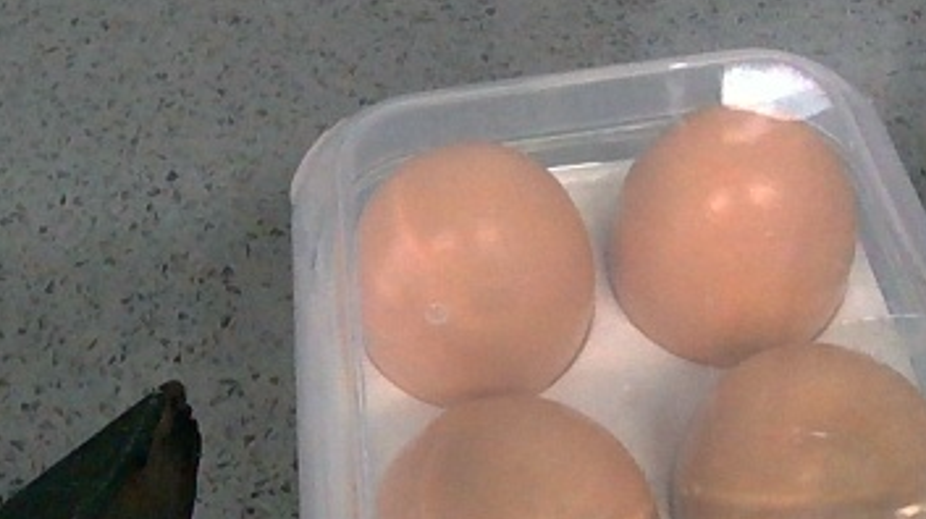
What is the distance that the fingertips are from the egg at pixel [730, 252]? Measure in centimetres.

6.4 cm

